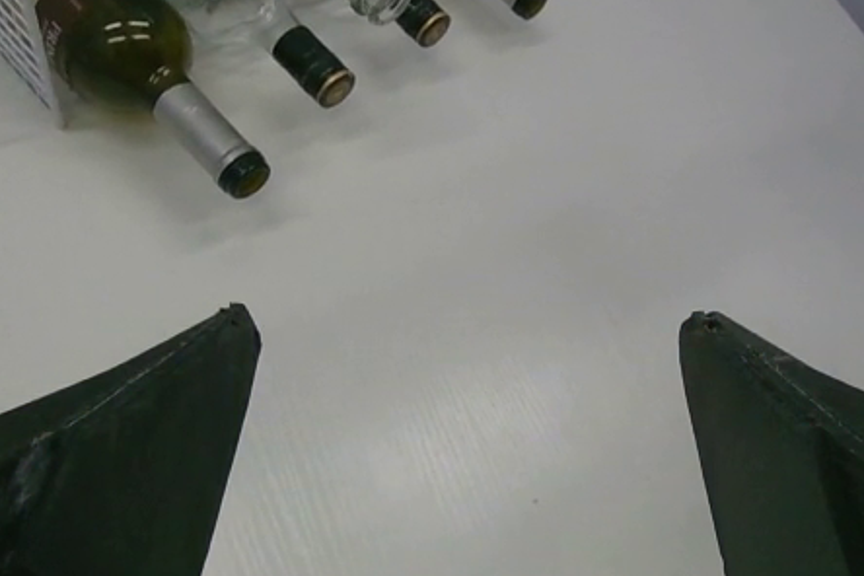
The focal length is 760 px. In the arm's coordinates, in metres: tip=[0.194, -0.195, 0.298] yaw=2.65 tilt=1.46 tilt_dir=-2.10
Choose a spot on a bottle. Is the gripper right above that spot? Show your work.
Bottle: pixel (115, 39)
Spot straight below the gripper: (312, 572)
Gap right in the picture ≈ -0.148 m
Gap up in the picture ≈ 0.251 m
Picture right, in the arm's axes = (cos(yaw), sin(yaw)) = (cos(2.65), sin(2.65)) = (-0.882, 0.472)
Picture up, in the arm's axes = (-sin(yaw), cos(yaw)) = (-0.472, -0.882)
Move = gap right × picture right + gap up × picture up = -0.148 × (-0.882, 0.472) + 0.251 × (-0.472, -0.882) = (0.012, -0.291) m
Goal = tip + move = (0.194, -0.195) + (0.012, -0.291) = (0.206, -0.486) m
Distance to move = √(0.012² + (-0.291)²) = 0.291 m
Lined up (within 0.02 m)? 0.291 ≥ 0.02, so no
